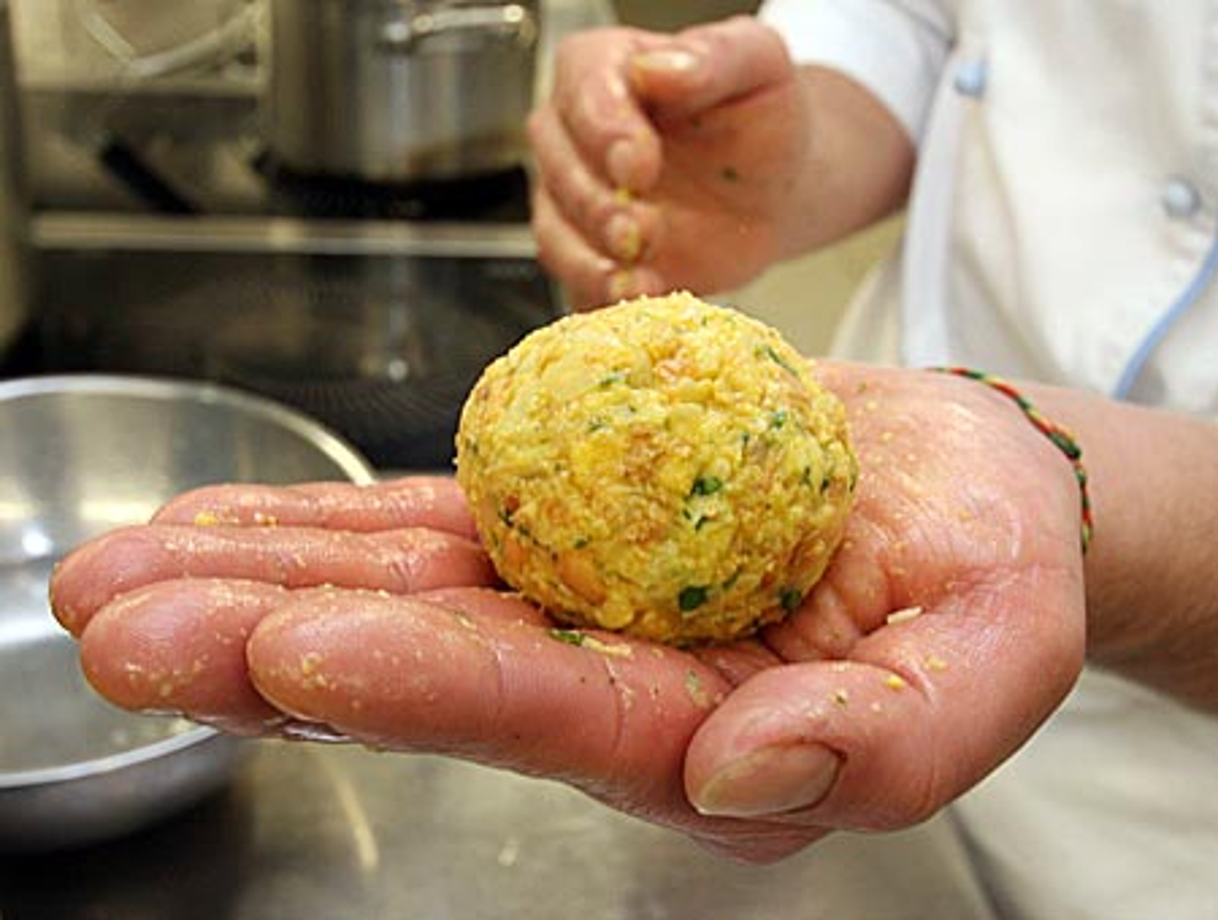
**how wide would u say the cheese dumpling ball is**
Best guess: 6.7 centimeters.

**What's the camera's distance to the cheese dumpling ball?**
It's roughly 39.1 centimeters from the lens.

